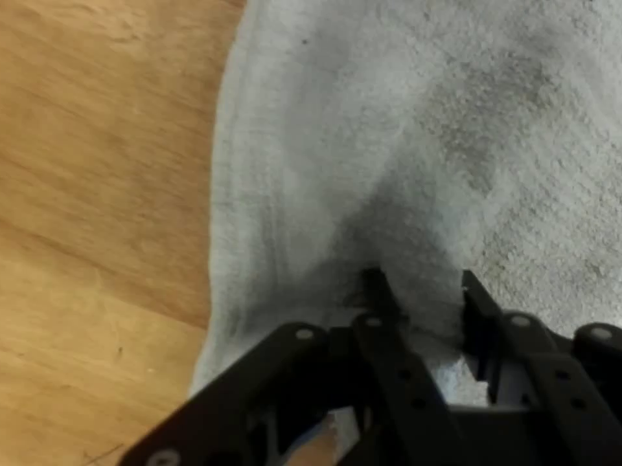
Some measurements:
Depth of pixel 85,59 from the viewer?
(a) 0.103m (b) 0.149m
(b) 0.149m

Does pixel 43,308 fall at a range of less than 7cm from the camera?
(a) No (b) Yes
(a) No

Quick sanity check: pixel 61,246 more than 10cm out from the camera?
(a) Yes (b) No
(a) Yes

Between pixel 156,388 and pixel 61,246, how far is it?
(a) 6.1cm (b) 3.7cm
(a) 6.1cm

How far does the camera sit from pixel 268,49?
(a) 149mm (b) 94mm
(a) 149mm

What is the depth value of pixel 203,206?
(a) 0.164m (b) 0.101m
(a) 0.164m

